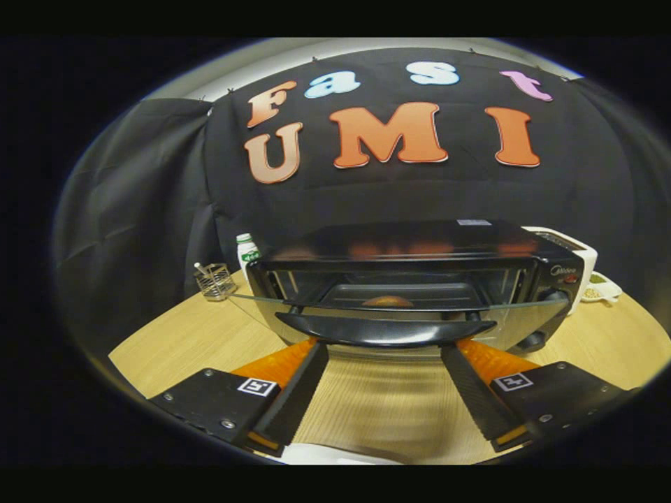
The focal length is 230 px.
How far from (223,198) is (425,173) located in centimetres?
95.7

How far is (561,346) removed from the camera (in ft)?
0.611

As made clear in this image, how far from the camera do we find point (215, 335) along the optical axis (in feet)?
1.419

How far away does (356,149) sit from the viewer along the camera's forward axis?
0.745 metres

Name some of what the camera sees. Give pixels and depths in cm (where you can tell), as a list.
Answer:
- toaster oven [417, 279]
- door handle [384, 330]: 11.9 cm

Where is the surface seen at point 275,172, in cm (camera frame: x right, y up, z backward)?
(-27.0, 38.2, -90.1)

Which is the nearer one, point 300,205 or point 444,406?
point 444,406

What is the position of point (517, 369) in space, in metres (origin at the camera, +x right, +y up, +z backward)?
(0.084, -0.066, -0.069)

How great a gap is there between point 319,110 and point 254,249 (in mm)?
636

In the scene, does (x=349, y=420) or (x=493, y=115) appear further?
(x=493, y=115)

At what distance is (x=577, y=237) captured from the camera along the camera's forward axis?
0.518m

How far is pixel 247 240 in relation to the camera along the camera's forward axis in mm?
594

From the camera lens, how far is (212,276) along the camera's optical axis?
607 millimetres

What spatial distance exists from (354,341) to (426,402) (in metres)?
0.190

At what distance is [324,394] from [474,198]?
2.520ft

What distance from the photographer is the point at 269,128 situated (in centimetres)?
82.4

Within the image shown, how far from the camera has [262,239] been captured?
1069mm

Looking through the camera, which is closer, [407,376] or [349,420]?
[349,420]
